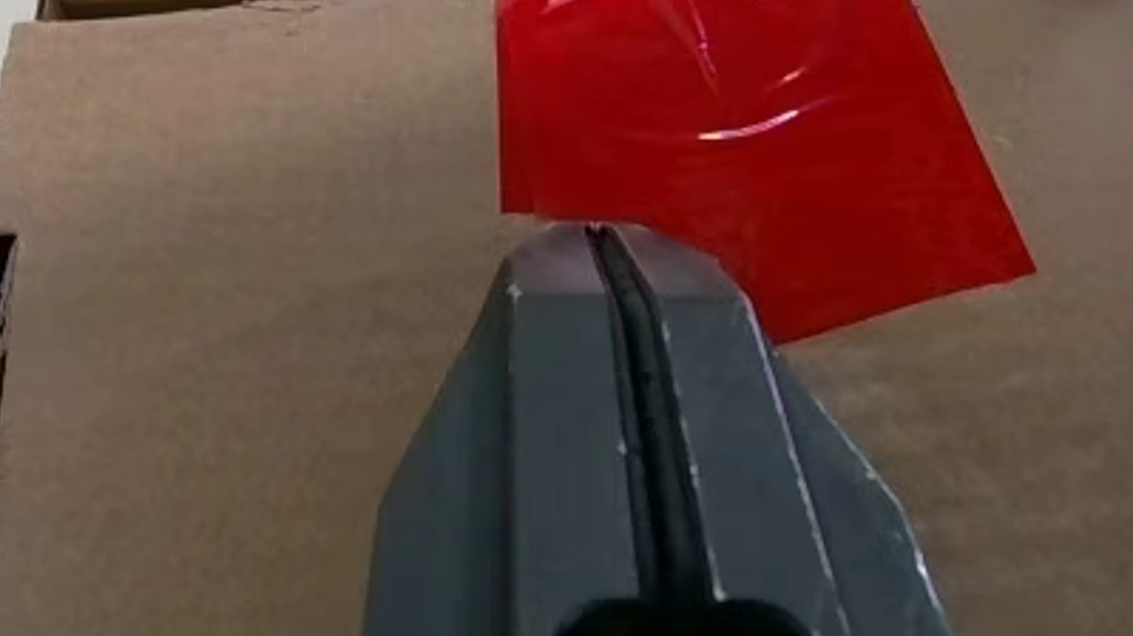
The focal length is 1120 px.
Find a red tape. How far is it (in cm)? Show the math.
Location: (739, 123)
Edges: (501, 149), (981, 149)
Size in the image = 981 - 501 = 480 px
Physical size ~ 5.1 cm
Depth = focal length * physical size / size in the image = 1120 * 5.1 / 480 = 11.9 cm
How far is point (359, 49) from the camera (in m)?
0.124
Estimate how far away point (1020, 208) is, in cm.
11.4
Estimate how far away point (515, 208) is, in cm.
11.2
